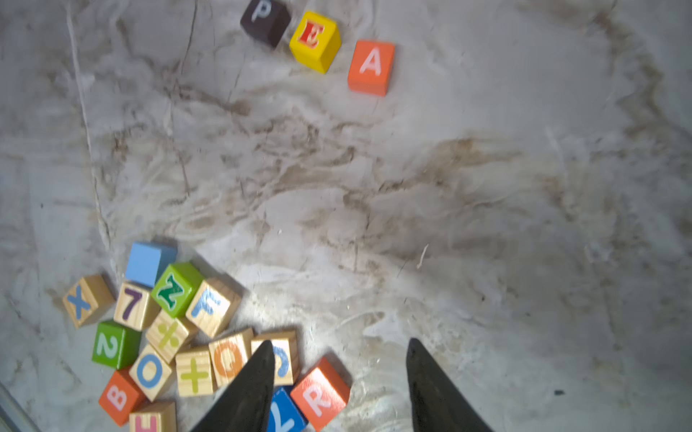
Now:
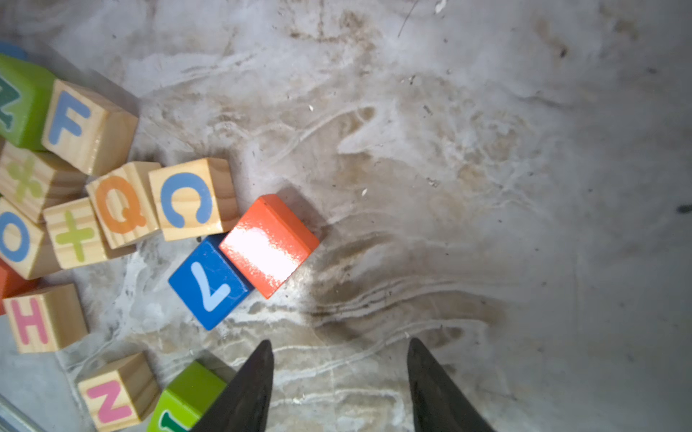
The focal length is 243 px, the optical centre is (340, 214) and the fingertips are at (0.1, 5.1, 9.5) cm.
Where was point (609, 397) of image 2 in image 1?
out of view
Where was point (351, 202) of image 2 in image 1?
[370, 366]
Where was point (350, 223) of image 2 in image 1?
[369, 379]
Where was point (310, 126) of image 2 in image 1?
[346, 317]
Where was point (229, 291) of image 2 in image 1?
[293, 424]
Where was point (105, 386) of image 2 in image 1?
out of view
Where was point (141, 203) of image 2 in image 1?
[243, 360]
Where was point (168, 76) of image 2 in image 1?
[264, 277]
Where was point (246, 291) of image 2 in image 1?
[304, 425]
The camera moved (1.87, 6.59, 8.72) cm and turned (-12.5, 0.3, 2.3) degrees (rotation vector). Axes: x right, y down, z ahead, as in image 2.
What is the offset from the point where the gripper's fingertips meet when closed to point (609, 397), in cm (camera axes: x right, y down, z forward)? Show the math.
Match in image 1: out of view, so can't triangulate
Estimated depth ≈ 9.7 cm
Right of the camera ≈ 10.8 cm
Down from the camera ≈ 6.8 cm
From the fingertips = (right, down, depth) - fingertips = (10.8, 6.8, 9.7) - (0.1, 5.1, 9.5) = (10.7, 1.7, 0.2) cm
Between the fingers? no
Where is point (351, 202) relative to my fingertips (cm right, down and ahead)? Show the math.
Match in image 1: (370, 366)
Lens distortion: small, but non-square pixels can throw off triangulation
Estimated depth ≈ 10.5 cm
Right of the camera = (x - centre x) * depth / focal length = (351 - 340) * 10.5 / 243 = 0.5 cm
Down from the camera = (y - centre y) * depth / focal length = (202 - 214) * 10.5 / 243 = -0.5 cm
From the fingertips = (right, down, depth) - fingertips = (0.5, -0.5, 10.5) - (0.1, 5.1, 9.5) = (0.4, -5.6, 1.0) cm
Between the fingers? no
